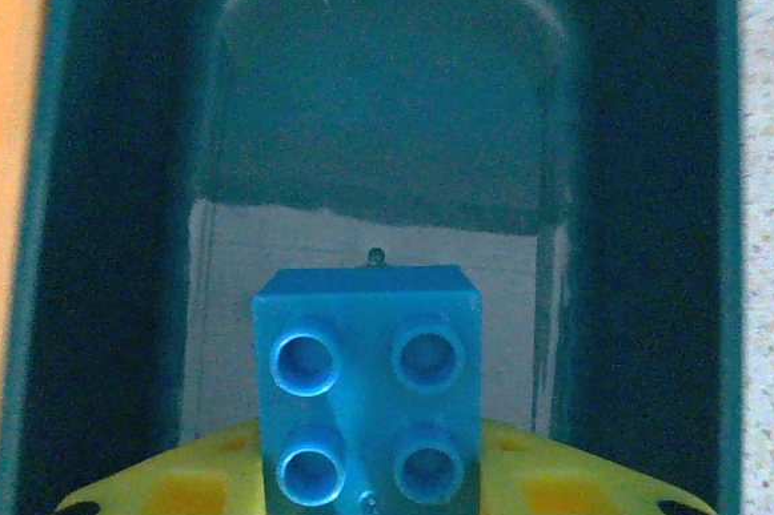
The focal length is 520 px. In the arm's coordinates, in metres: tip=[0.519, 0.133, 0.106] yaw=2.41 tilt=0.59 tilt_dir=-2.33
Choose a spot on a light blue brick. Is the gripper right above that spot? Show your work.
Light blue brick: at (369, 350)
Where the gripper would land: (374, 446)
Offset right in the picture ≈ -0.001 m
Offset up in the picture ≈ 0.018 m
Picture right, in the arm's axes = (cos(yaw), sin(yaw)) = (cos(2.41), sin(2.41)) = (-0.744, 0.668)
Picture up, in the arm's axes = (-sin(yaw), cos(yaw)) = (-0.668, -0.744)
Move = offset right × picture right + offset up × picture up = -0.001 × (-0.744, 0.668) + 0.018 × (-0.668, -0.744) = (-0.011, -0.014) m
Target = tip + move = (0.519, 0.133) + (-0.011, -0.014) = (0.508, 0.119) m
Distance to move = √((-0.011)² + (-0.014)²) = 0.018 m
Lined up (within 0.02 m)? 0.018 < 0.02, so yes
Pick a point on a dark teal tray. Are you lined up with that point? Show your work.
Dark teal tray: at (522, 87)
Where the gripper would land: (374, 446)
Offset right in the picture ≈ 0.056 m
Offset up in the picture ≈ 0.104 m
Picture right, in the arm's axes = (cos(yaw), sin(yaw)) = (cos(2.41), sin(2.41)) = (-0.744, 0.668)
Picture up, in the arm's axes = (-sin(yaw), cos(yaw)) = (-0.668, -0.744)
Move = offset right × picture right + offset up × picture up = 0.056 × (-0.744, 0.668) + 0.104 × (-0.668, -0.744) = (-0.111, -0.040) m
Target = tip + move = (0.519, 0.133) + (-0.111, -0.040) = (0.408, 0.093) m
Distance to move = √((-0.111)² + (-0.040)²) = 0.118 m
Lined up (within 0.02 m)? 0.118 ≥ 0.02, so no
